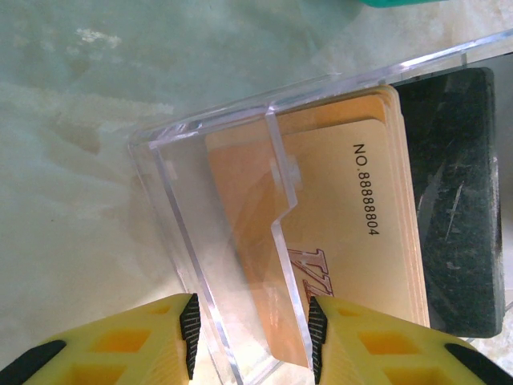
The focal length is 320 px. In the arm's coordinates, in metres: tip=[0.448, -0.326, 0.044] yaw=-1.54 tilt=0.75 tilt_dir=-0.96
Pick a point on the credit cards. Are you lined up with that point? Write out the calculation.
Credit cards: at (345, 240)
Where the gripper would land if lowered vertically: (210, 285)
Error right in the image ≈ 0.020 m
Error up in the image ≈ 0.021 m
Image right, in the arm's axes = (cos(yaw), sin(yaw)) = (cos(-1.54), sin(-1.54)) = (0.031, -1.000)
Image up, in the arm's axes = (-sin(yaw), cos(yaw)) = (1.000, 0.031)
Move = error right × image right + error up × image up = 0.020 × (0.031, -1.000) + 0.021 × (1.000, 0.031) = (0.022, -0.019) m
Goal = tip + move = (0.448, -0.326) + (0.022, -0.019) = (0.470, -0.345) m
Length of the move = √(0.022² + (-0.019)²) = 0.029 m
Lined up (within 0.02 m)? 0.029 ≥ 0.02, so no
